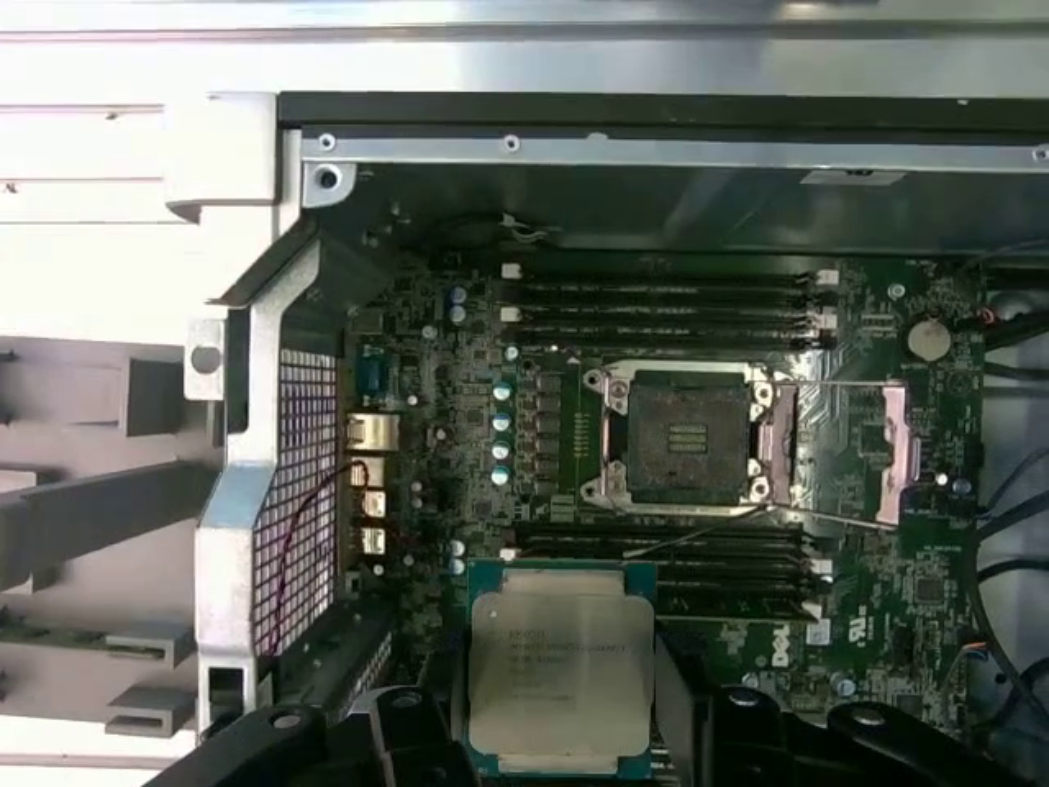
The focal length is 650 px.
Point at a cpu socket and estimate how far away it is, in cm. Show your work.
Position in the image: (697, 433)
Endpoints: (603, 436), (794, 439)
Span in pixels = sqrt((794 - 603)^2 + (439 - 436)^2) = 191 px
Actual span: about 9.3 cm
Distance from the camera = focal length * actual span / span in pixels = 650 * 9.3 / 191 = 31.6 cm
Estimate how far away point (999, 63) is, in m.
0.327
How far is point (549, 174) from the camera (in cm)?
18.4
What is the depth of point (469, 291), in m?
0.324
